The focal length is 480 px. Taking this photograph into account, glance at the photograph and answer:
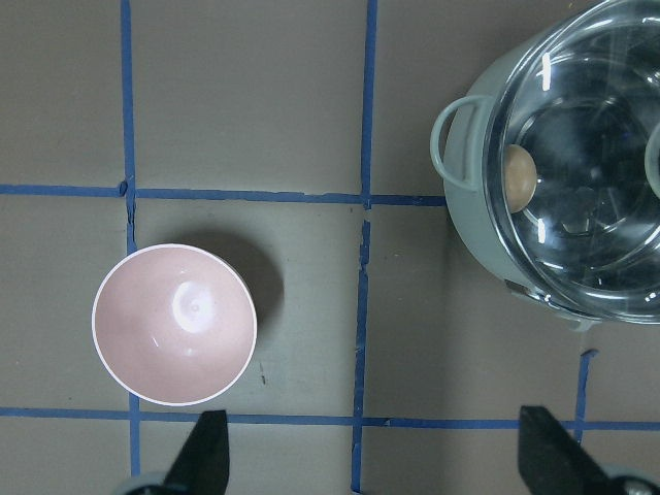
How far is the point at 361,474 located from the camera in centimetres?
52.1

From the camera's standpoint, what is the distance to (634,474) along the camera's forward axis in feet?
1.714

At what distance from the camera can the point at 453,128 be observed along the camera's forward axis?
1.377 feet

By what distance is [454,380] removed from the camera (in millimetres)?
508

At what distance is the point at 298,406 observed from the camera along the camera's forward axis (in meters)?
0.511

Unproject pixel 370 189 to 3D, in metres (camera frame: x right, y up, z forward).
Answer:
(0.038, 0.061, 0.484)

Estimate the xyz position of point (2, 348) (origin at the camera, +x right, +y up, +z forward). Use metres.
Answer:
(-0.348, -0.104, 0.502)

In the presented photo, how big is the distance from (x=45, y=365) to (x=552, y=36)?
0.561 meters

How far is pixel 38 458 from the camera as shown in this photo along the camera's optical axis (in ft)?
1.698

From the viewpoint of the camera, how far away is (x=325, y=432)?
0.515 m

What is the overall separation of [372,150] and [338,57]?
9.6 cm

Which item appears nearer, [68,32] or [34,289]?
[68,32]

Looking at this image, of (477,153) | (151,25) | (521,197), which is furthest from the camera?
(151,25)

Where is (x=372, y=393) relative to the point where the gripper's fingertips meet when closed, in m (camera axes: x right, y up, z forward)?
(0.030, -0.096, 0.349)

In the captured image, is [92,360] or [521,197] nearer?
[521,197]

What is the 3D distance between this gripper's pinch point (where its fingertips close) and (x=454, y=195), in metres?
0.297

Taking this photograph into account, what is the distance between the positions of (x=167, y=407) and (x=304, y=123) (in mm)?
332

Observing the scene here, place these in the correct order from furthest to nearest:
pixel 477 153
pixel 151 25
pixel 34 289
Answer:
pixel 34 289 → pixel 151 25 → pixel 477 153

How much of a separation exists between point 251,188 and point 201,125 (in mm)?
78

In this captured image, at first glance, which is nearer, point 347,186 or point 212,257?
point 212,257

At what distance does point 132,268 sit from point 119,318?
0.170ft

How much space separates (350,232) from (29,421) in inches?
15.74

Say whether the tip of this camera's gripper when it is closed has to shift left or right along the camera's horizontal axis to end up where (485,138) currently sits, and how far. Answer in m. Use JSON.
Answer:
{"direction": "right", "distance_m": 0.100}

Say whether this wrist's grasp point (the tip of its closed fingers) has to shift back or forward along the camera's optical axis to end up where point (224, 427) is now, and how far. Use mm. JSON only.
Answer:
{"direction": "back", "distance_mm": 19}

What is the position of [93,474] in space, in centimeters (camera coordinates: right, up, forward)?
(-26.1, -24.6, 52.0)

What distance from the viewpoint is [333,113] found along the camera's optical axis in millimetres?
475

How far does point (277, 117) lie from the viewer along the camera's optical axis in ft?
1.557
